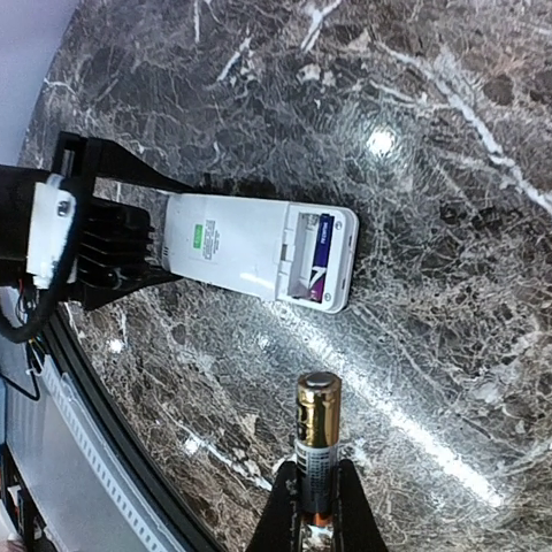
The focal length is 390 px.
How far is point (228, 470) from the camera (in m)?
0.259
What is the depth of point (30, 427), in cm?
48.6
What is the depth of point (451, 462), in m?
0.179
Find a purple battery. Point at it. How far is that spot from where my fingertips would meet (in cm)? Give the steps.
Where the fingertips would meet: at (316, 476), depth ~ 9.4 cm
Purple battery: at (319, 269), depth ~ 20.3 cm
Ahead = object depth - fingertip depth = 20.3 - 9.4 = 10.9 cm
Right of the fingertips ~ 0.2 cm
Down from the fingertips ~ -5.6 cm
Straight-line distance = sqrt(ahead**2 + right**2 + down**2) = sqrt(10.9**2 + 0.2**2 + (-5.6)**2) = 12.3 cm
